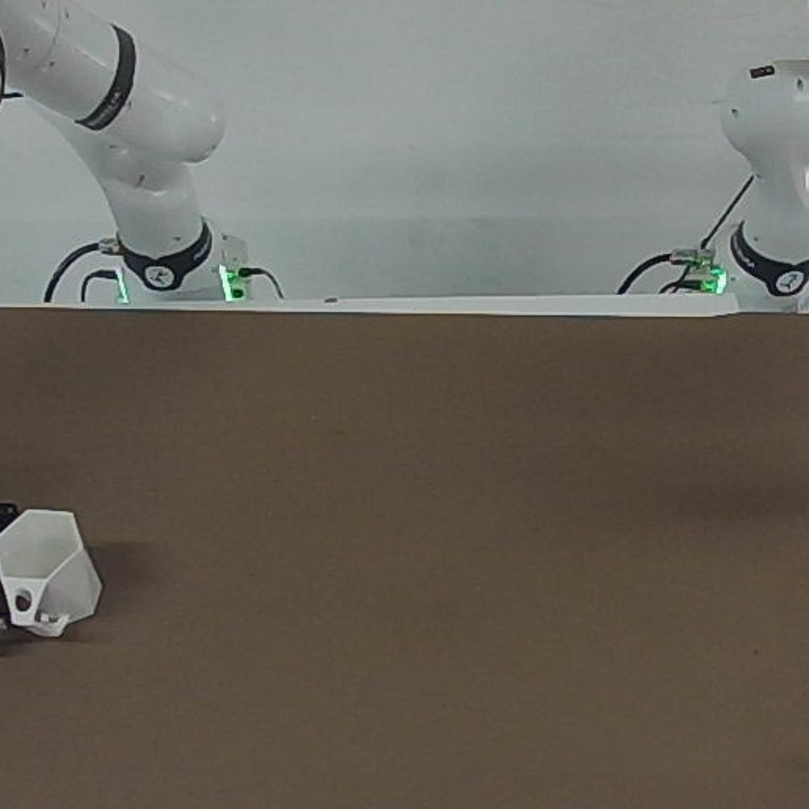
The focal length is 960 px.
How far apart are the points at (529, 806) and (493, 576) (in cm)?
24.4
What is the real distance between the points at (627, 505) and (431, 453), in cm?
23.0
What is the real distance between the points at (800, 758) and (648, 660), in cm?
16.5
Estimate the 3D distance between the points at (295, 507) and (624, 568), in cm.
36.5
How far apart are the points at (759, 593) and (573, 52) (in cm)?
104.7
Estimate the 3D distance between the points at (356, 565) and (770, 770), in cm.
45.6
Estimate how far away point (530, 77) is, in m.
1.65
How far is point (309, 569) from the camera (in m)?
1.02
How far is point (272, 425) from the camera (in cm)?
113.4
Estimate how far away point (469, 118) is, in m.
1.71
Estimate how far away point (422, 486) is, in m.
1.08
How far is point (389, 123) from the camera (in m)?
1.71
